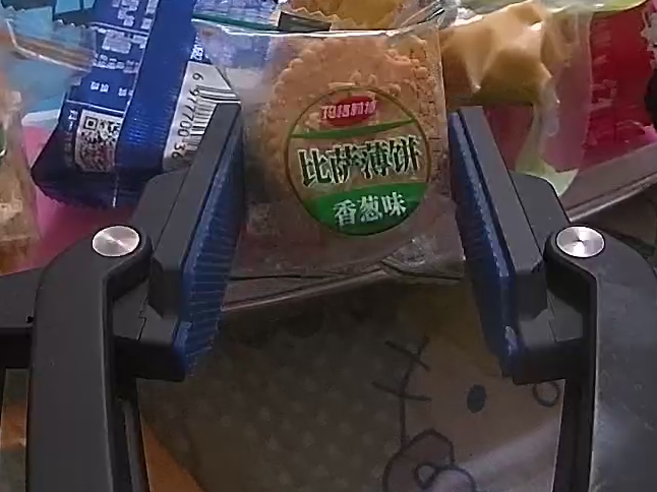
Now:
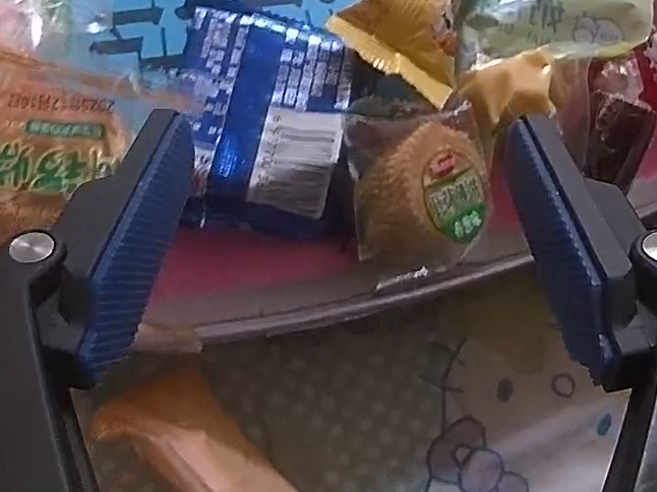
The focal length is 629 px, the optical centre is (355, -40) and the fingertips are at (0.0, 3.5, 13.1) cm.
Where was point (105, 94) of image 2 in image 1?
out of view
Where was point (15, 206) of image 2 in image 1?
out of view
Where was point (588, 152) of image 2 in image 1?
[592, 120]
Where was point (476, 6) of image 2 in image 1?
out of view
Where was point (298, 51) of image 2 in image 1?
out of view
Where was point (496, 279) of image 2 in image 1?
[446, 268]
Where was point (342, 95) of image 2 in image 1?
[274, 48]
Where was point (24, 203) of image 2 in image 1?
out of view
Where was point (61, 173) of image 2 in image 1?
out of view
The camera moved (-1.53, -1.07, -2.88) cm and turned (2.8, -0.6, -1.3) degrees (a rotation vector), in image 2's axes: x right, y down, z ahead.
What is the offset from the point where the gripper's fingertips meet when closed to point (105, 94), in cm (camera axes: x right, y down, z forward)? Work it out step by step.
Same point in image 1: out of view, so can't triangulate
Depth ≈ 13.7 cm
Right of the camera ≈ -5.9 cm
Down from the camera ≈ 3.1 cm
From the fingertips = (right, down, depth) − fingertips = (-5.9, 3.1, 13.7) − (0.0, 3.5, 13.1) = (-5.9, -0.4, 0.6) cm
Is that point where the fingertips would close? no
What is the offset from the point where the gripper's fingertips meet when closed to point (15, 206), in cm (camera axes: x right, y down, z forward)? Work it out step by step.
Same point in image 1: out of view, so can't triangulate
Depth ≈ 11.3 cm
Right of the camera ≈ -7.3 cm
Down from the camera ≈ 5.3 cm
From the fingertips = (right, down, depth) − fingertips = (-7.3, 5.3, 11.3) − (0.0, 3.5, 13.1) = (-7.3, 1.8, -1.8) cm
Is that point where the fingertips would close? no
